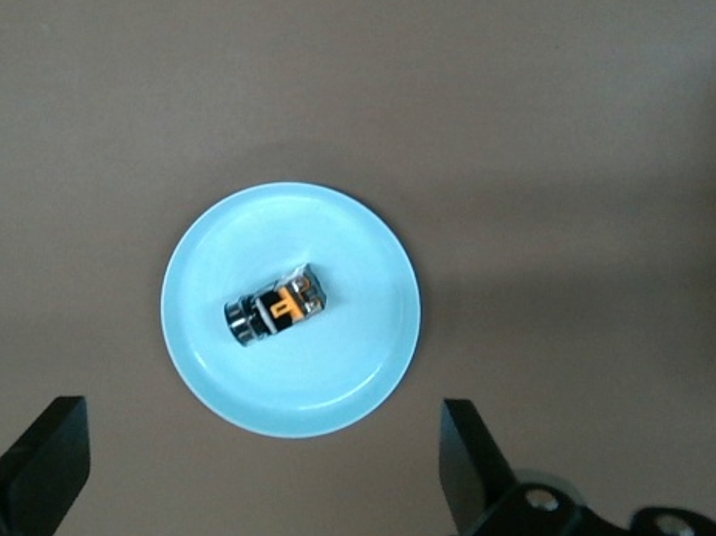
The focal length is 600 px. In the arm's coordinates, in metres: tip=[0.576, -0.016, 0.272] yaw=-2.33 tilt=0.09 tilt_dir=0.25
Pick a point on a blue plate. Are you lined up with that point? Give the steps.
Blue plate: at (308, 380)
Spot straight below the gripper: (315, 279)
Offset right in the image ≈ -0.008 m
Offset up in the image ≈ -0.080 m
Image right, in the arm's axes = (cos(yaw), sin(yaw)) = (cos(-2.33), sin(-2.33)) = (-0.688, -0.725)
Image up, in the arm's axes = (-sin(yaw), cos(yaw)) = (0.725, -0.688)
Move = offset right * image right + offset up * image up = -0.008 * (-0.688, -0.725) + (-0.080) * (0.725, -0.688) = (-0.052, 0.061) m
Target = tip + move = (0.576, -0.016) + (-0.052, 0.061) = (0.524, 0.045) m
Distance to move = sqrt((-0.052)^2 + 0.061^2) = 0.080 m
Lined up (within 0.02 m)? 0.080 >= 0.02, so no
